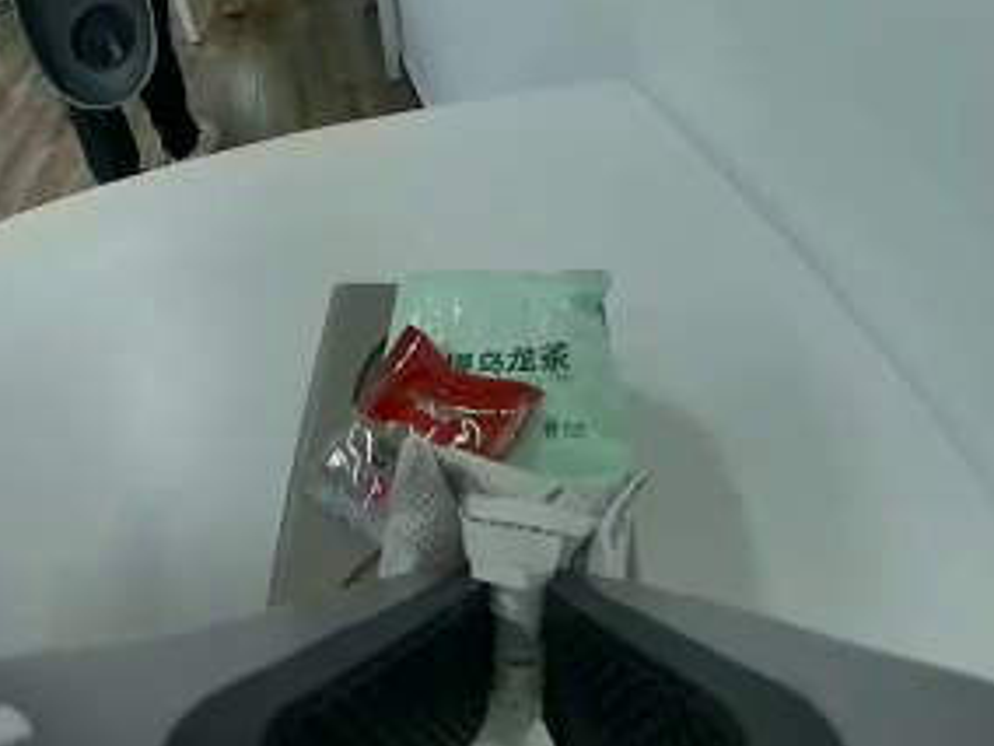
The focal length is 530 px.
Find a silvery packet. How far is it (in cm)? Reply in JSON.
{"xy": [355, 471], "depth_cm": 17.3}
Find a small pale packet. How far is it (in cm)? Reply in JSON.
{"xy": [505, 544], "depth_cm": 10.6}
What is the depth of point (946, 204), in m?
0.236
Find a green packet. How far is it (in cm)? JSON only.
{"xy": [519, 358], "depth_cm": 19.4}
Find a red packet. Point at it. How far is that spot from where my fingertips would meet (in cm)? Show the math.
Where the fingertips would meet: at (505, 566), depth ≈ 10.7 cm
Red packet: at (446, 404), depth ≈ 17.6 cm
Ahead = object depth − fingertip depth = 17.6 − 10.7 = 6.9 cm
Right of the fingertips ≈ -2.4 cm
Down from the fingertips ≈ -2.3 cm
Straight-line distance = √(ahead² + right² + down²) = √(6.9² + (-2.4)² + (-2.3)²) = 7.7 cm
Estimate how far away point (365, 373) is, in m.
0.197
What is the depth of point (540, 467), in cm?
17.1
